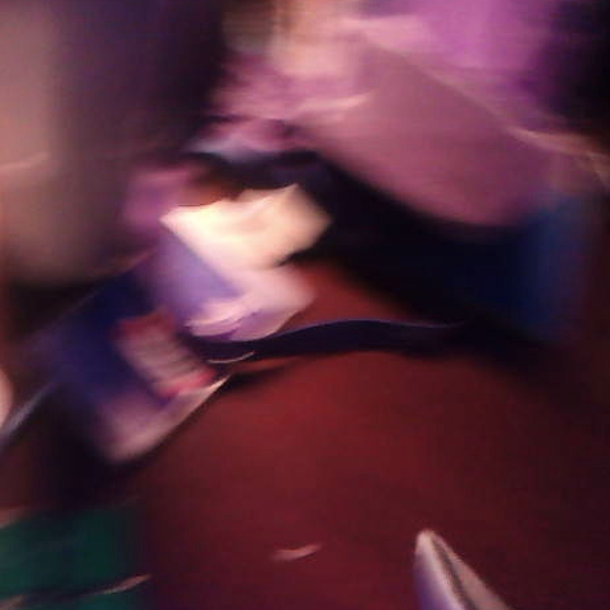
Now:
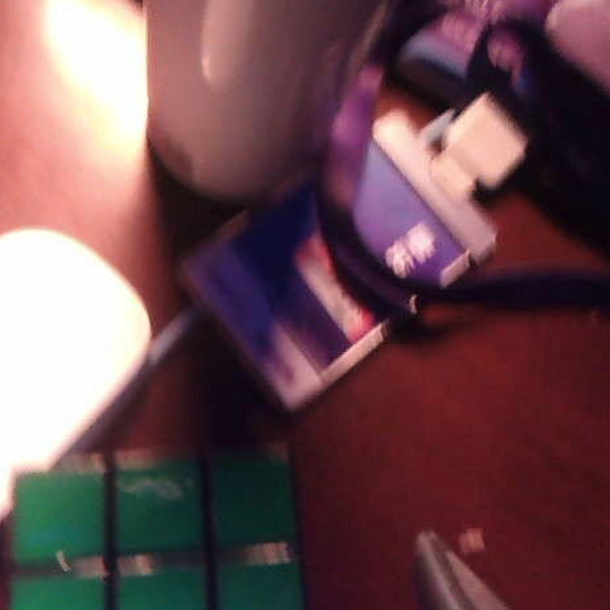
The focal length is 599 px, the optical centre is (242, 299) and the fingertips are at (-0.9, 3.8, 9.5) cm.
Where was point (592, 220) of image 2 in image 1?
[386, 274]
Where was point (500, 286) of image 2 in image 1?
[309, 337]
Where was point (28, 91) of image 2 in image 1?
out of view
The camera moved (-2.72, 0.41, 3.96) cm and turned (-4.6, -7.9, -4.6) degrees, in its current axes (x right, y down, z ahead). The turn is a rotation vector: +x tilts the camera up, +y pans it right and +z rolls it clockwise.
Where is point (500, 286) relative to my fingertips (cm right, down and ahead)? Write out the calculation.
Match in image 1: (309, 337)
Lens distortion: small
With the camera's turn undone = (309, 337) rotated by (4.6, 7.9, 4.6) degrees = (393, 298)
Shift in x = 393 - 500 = -107 px
Pixels from centre = 393 - 242 = 151 px
Depth = (focal length × move right - pixels from centre × move ahead) / shift = (599 × (-2.72) - 151 × 3.96) / (-107) = (-1629.28 - 597.96) / (-107) = -2227.24 / (-107) = 20.8 cm
Right of the camera = (x - centre x) × depth / focal length = (500 - 242) × 20.8 / 599 = 9.0 cm
Down from the camera = (y - centre y) × depth / focal length = (286 - 299) × 20.8 / 599 = -0.5 cm
Offset = (right, down, depth) - fingertips = (9.0, -0.5, 20.8) - (-0.9, 3.8, 9.5) = (9.9, -4.3, 11.3) cm
Is that point where the fingertips would close? no
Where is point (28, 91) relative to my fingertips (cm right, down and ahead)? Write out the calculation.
Match in image 1: out of view, so can't triangulate
Depth by eye ≈ 20.9 cm
Right of the camera = (x - centre x) × depth / focal length = (28 - 242) × 20.9 / 599 = -7.5 cm
Down from the camera = (y - centre y) × depth / focal length = (91 - 299) × 20.9 / 599 = -7.3 cm
Offset = (right, down, depth) - fingertips = (-7.5, -7.3, 20.9) - (-0.9, 3.8, 9.5) = (-6.6, -11.1, 11.4) cm
Is that point where the fingertips would close? no
